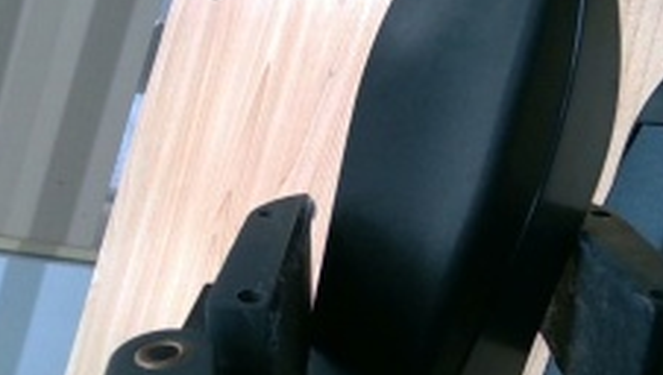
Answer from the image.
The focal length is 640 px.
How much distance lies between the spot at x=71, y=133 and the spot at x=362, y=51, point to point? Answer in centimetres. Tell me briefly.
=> 129.3 cm
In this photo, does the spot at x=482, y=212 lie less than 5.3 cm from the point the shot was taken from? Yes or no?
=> No
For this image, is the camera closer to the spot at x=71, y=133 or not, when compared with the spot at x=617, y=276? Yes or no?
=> No
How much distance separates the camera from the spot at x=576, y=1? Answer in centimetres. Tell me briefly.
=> Roughly 6.6 cm from the viewpoint.
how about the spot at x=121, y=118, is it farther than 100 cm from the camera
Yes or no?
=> Yes
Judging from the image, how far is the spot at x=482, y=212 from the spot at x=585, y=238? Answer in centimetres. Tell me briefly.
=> I'd say 2.3 cm.
